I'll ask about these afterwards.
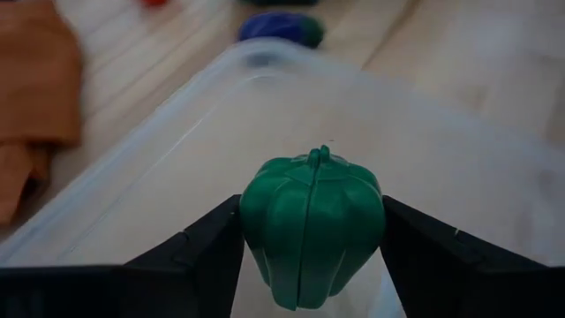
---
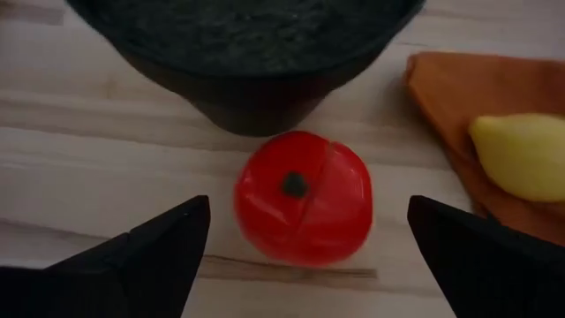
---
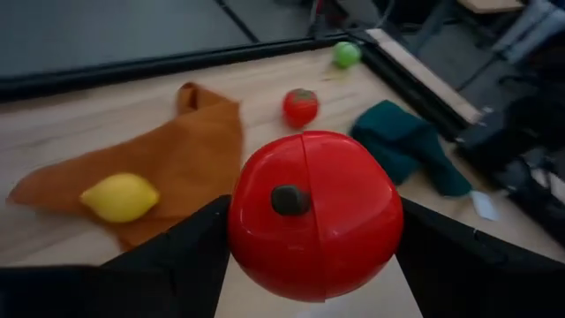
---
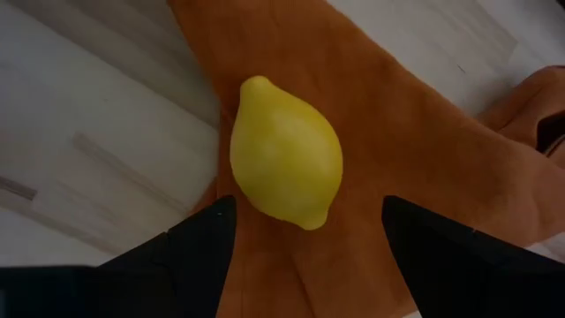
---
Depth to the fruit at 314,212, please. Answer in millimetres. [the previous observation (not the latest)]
81 mm.
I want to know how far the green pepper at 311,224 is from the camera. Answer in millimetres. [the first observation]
Around 78 mm.
